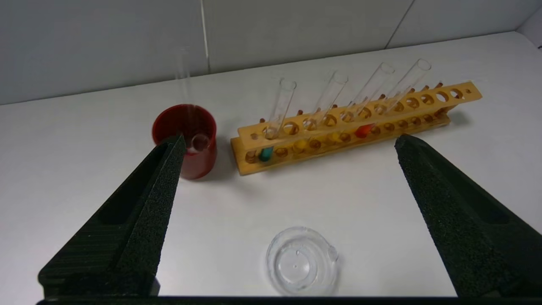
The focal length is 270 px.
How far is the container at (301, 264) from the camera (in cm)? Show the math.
Physical span ~ 10.4 cm
Edge pixels: (265, 260), (338, 261)
Span in pixels = sqrt((338 - 265)**2 + (261 - 260)**2) = 73 px
Depth = focal length * physical span / span in pixels = 270 * 10.4 / 73 = 38.5 cm
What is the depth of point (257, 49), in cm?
51.6
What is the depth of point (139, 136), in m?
0.451
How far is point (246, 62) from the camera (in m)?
0.536
